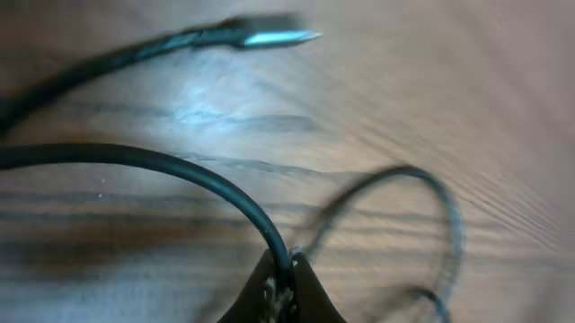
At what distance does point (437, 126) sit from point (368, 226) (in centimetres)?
6.9

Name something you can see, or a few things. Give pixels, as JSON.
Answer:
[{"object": "black cable", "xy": [162, 163]}]

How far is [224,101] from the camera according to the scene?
0.10 metres

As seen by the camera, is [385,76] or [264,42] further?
[385,76]

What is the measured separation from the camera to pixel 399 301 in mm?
173

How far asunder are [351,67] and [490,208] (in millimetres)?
163

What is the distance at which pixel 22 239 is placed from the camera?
8.0 cm

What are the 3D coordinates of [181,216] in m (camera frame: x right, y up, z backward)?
(-0.037, -0.019, -0.101)

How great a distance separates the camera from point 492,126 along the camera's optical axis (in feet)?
0.62

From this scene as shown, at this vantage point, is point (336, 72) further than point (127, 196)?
Yes

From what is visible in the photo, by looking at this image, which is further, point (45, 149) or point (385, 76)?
point (385, 76)

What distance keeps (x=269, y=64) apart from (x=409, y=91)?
7.8cm

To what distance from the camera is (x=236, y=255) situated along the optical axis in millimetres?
114

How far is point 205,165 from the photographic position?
0.10m

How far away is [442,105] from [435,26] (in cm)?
4.1

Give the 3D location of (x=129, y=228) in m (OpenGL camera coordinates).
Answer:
(-0.051, -0.021, -0.093)

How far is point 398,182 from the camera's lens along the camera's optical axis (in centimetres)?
15.3

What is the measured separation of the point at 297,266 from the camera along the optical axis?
7.8 centimetres
